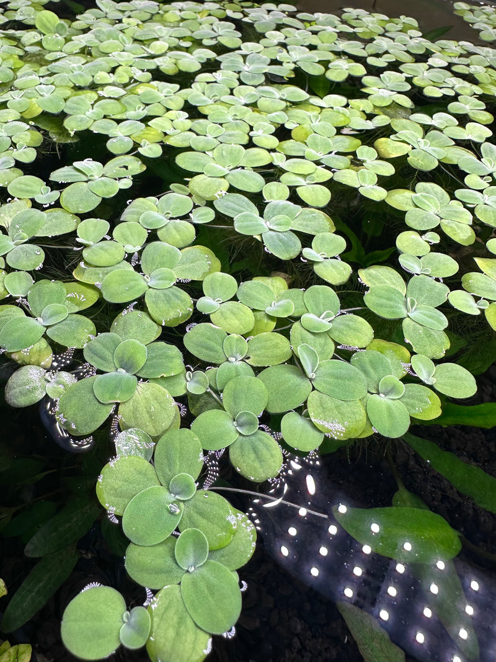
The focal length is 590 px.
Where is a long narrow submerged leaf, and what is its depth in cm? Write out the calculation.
Position in the image: (402, 532)
Endpoints: (333, 514), (461, 546)
Apparent size = √((461 − 333)² + (546 − 514)²) = 132 px
Actual size ≈ 4.3 cm
Distance from the camera = focal length × actual size ÷ apparent size = 590 × 4.3 ÷ 132 = 19.2 cm
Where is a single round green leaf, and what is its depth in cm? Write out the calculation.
Position in the image: (211, 597)
Endpoints: (201, 565), (224, 631)
Apparent size = √((224 − 201)² + (631 − 565)²) = 70 px
Actual size ≈ 2.0 cm
Distance from the camera = focal length × actual size ÷ apparent size = 590 × 2.0 ÷ 70 = 16.9 cm
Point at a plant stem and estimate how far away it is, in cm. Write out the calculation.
Position in the image: (270, 497)
Endpoints: (210, 487), (328, 515)
Apparent size = √((328 − 210)² + (515 − 487)²) = 121 px
Actual size ≈ 4.0 cm
Distance from the camera = focal length × actual size ÷ apparent size = 590 × 4.0 ÷ 121 = 19.5 cm
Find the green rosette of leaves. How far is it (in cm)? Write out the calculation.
Position in the image: (123, 386)
Endpoints: (57, 414), (181, 360)
Apparent size = √((181 − 57)² + (414 − 360)²) = 135 px
Actual size ≈ 4.7 cm
Distance from the camera = focal length × actual size ÷ apparent size = 590 × 4.7 ÷ 135 = 20.5 cm
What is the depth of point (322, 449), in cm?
20.7
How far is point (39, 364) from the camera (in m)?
0.219
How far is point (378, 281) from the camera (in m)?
0.254
